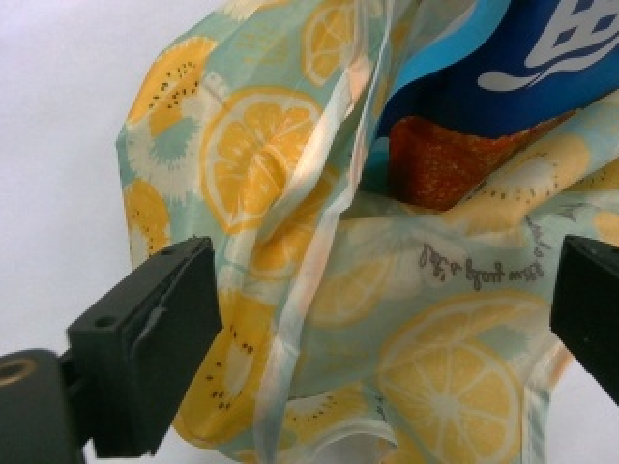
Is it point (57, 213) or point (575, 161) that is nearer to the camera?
point (575, 161)

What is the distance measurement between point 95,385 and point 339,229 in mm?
68

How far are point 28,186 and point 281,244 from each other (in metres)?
0.15

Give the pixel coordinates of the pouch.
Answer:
(534, 66)

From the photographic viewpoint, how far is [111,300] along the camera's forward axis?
70mm

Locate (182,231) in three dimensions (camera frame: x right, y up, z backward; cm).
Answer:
(-3.0, 0.0, -10.3)

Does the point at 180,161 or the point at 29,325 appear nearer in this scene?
the point at 180,161

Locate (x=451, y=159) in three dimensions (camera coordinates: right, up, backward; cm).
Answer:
(4.4, 2.2, -12.5)

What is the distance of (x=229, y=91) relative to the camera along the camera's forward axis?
0.399 ft

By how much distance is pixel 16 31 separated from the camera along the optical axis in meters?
0.23

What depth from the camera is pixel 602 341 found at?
2.90 inches

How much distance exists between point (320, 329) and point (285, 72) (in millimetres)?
71

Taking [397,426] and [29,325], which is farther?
[29,325]

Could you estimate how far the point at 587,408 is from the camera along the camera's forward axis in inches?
7.91

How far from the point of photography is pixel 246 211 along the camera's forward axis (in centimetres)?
10.9

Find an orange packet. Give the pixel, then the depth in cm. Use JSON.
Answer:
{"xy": [436, 161], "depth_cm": 12.8}

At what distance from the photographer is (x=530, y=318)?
105mm

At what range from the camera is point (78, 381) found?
63 millimetres

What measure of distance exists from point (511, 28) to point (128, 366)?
0.09m
